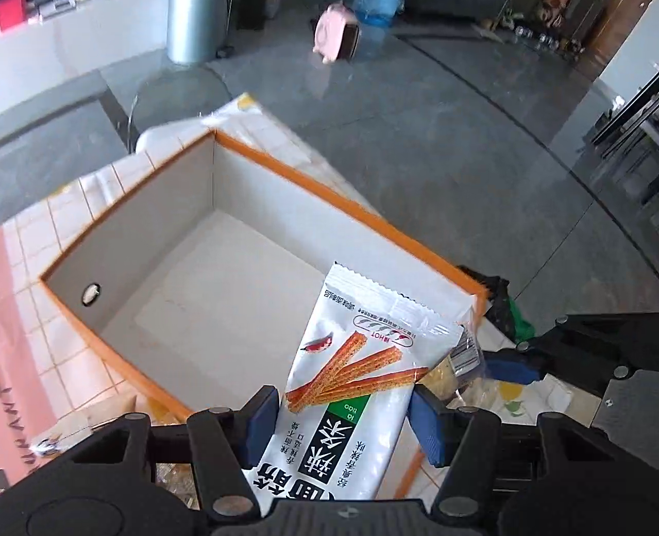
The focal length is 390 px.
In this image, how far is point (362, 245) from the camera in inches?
13.77

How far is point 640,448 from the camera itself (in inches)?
3.45

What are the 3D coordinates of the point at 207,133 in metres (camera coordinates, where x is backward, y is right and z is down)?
(-0.331, -0.113, -0.127)

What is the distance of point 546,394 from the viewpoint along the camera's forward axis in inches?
15.10

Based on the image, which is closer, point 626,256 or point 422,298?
point 422,298

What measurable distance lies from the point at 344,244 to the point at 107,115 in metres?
1.14

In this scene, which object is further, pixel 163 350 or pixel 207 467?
pixel 163 350

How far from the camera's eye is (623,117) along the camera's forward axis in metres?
1.76

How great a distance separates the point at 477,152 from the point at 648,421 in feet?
4.76

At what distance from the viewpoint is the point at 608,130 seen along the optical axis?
185.1cm

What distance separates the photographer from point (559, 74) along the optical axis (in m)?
2.64

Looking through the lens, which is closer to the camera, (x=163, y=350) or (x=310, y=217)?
(x=163, y=350)

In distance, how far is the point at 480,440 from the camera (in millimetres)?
78

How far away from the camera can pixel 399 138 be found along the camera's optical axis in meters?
1.28

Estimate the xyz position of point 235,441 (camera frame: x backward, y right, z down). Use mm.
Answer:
(-96, -26, 47)

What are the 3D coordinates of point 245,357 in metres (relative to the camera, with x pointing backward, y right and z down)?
(-0.331, -0.075, 0.079)

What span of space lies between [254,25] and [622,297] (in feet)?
6.57

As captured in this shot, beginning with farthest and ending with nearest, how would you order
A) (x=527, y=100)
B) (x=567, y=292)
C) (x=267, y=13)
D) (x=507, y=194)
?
(x=527, y=100)
(x=267, y=13)
(x=507, y=194)
(x=567, y=292)

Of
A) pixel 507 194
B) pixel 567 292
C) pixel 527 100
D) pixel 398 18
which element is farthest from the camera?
pixel 398 18

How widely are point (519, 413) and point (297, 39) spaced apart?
1786 mm

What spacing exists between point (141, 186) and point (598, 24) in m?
6.11

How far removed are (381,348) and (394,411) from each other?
0.03 meters

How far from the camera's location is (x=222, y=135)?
0.33 m
